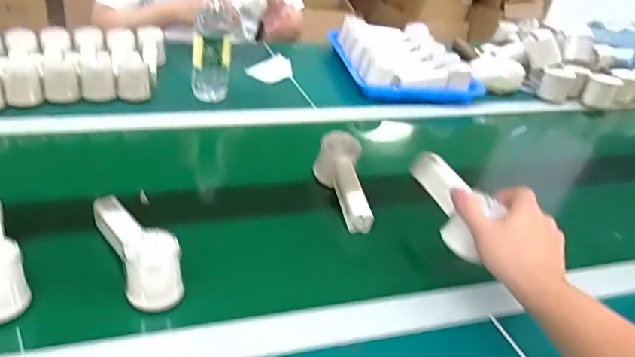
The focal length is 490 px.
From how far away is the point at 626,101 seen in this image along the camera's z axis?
118.1cm

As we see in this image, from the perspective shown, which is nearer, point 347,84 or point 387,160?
point 347,84

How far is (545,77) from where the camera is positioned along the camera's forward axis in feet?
3.67

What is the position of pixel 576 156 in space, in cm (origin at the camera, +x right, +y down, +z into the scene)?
(57.2, -5.1, 120.2)

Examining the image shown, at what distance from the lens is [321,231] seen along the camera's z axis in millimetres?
685

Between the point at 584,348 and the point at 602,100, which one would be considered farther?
the point at 602,100

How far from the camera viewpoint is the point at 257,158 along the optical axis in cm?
99.2

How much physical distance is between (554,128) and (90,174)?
1.00 m

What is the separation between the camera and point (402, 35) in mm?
1227

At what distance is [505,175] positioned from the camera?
1.19 meters

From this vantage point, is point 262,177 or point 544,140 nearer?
point 262,177

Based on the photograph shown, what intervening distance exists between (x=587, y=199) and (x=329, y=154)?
693mm

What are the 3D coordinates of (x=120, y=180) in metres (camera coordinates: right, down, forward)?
(-0.400, 0.004, 0.950)

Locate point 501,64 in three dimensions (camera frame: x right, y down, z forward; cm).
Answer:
(39.0, -24.8, 113.2)

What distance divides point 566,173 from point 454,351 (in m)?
0.89

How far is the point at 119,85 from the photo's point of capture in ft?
2.69

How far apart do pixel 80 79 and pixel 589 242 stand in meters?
1.08

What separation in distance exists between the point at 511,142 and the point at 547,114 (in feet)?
0.30

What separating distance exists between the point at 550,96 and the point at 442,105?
275mm

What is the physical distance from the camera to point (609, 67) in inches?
48.86

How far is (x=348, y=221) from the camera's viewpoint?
63.9cm

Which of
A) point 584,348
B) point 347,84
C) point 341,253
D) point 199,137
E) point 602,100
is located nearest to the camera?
point 584,348

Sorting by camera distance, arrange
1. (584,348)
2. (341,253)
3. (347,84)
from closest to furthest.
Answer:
1. (584,348)
2. (341,253)
3. (347,84)
